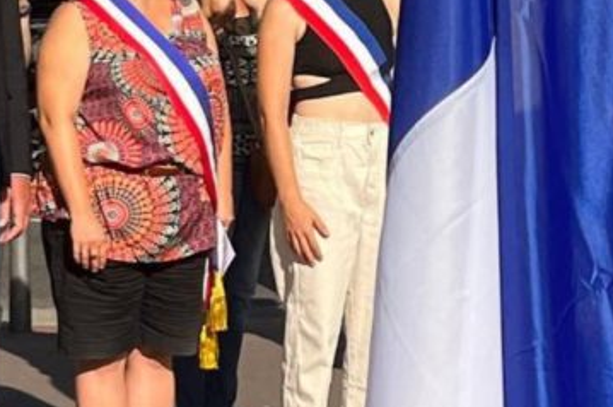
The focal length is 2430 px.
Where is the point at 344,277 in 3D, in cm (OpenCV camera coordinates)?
(10, 20, 646)

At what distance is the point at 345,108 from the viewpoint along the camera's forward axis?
21.1ft

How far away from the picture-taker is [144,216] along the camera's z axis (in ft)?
20.1

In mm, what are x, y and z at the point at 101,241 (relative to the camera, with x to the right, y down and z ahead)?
(-508, 95, 6045)

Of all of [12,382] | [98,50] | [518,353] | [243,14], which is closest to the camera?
[518,353]

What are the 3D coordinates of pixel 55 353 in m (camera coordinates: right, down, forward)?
(-0.94, 0.56, 9.11)

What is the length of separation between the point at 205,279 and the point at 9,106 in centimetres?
74

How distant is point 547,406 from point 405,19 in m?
0.60

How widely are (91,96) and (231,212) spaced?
1.69 ft

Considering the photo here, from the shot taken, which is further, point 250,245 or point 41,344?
point 41,344

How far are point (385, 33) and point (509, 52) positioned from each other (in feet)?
9.57

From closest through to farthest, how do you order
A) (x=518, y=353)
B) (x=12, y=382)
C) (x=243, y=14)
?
(x=518, y=353) < (x=243, y=14) < (x=12, y=382)

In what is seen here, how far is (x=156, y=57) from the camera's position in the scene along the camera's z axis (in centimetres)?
608

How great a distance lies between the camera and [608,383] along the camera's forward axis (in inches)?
137

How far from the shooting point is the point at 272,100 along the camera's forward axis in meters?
6.32

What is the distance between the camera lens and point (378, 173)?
6447mm

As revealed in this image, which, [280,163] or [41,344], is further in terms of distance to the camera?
[41,344]

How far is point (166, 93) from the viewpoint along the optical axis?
240 inches

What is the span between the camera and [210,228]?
6.25 meters

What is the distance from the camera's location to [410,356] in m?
3.50

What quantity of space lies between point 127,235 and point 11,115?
17.0 inches

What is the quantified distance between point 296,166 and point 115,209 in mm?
571

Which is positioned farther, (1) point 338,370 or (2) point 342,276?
(1) point 338,370
